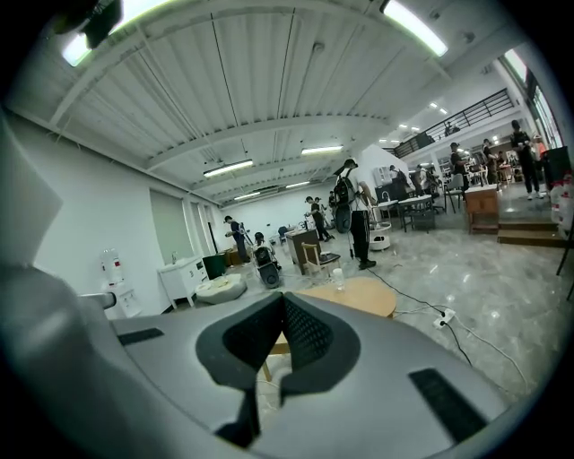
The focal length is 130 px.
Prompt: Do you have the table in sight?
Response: yes

